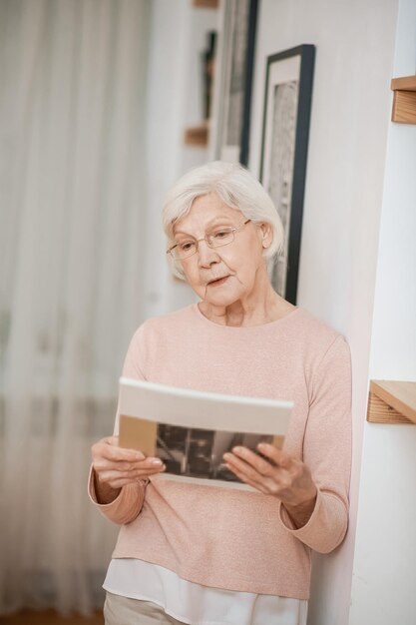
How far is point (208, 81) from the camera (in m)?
3.059
